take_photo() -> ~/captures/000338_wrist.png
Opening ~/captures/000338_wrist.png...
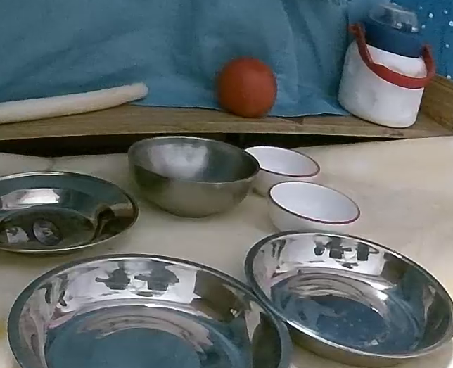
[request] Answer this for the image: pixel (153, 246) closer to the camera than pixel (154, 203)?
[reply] Yes.
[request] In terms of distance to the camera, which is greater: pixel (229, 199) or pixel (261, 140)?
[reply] Pixel (261, 140).
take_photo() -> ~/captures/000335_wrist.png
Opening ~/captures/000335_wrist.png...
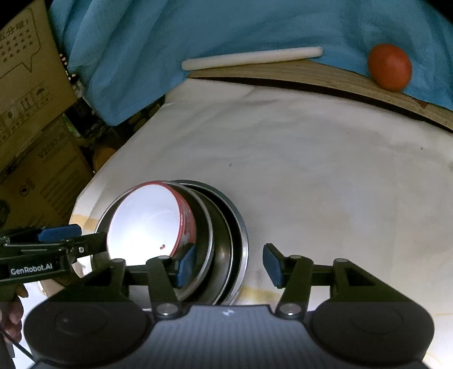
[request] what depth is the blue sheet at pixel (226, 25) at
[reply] About 25.9 centimeters.
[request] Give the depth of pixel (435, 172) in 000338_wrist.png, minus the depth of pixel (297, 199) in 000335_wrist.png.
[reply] 48.0 centimeters.
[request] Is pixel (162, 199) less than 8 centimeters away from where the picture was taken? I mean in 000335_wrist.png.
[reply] No.
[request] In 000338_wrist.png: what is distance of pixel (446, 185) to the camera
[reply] About 68.4 centimeters.
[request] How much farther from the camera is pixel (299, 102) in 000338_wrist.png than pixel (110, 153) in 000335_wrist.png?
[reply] 38.0 centimeters.
